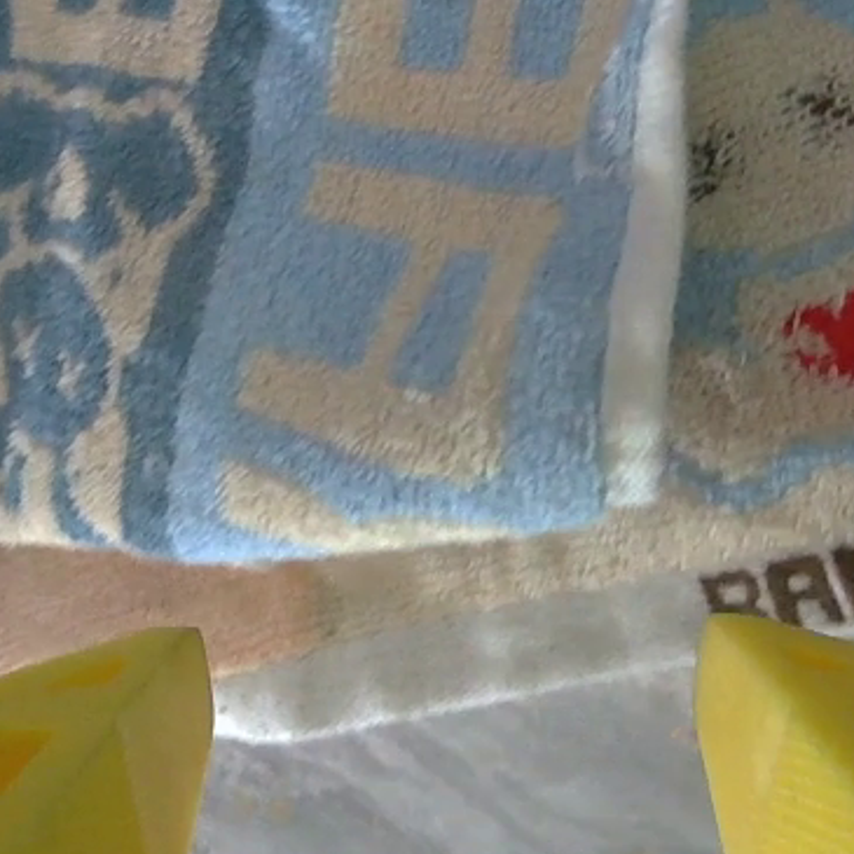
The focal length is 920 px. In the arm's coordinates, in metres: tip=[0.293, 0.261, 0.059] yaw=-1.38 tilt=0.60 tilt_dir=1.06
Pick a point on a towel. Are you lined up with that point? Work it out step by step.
Towel: pixel (375, 101)
Where the gripper would land if it went straight down: (589, 547)
Error right in the image: about -0.027 m
Error up in the image: about 0.064 m
Image right, in the arm's axes = (cos(yaw), sin(yaw)) = (cos(-1.38), sin(-1.38)) = (0.190, -0.982)
Image up, in the arm's axes = (-sin(yaw), cos(yaw)) = (0.982, 0.190)
Move = error right * image right + error up * image up = -0.027 * (0.190, -0.982) + 0.064 * (0.982, 0.190) = (0.058, 0.039) m
Goal = tip + move = (0.293, 0.261) + (0.058, 0.039) = (0.351, 0.300) m
Length of the move = sqrt(0.058^2 + 0.039^2) = 0.070 m
Lined up (within 0.02 m)? 0.070 >= 0.02, so no
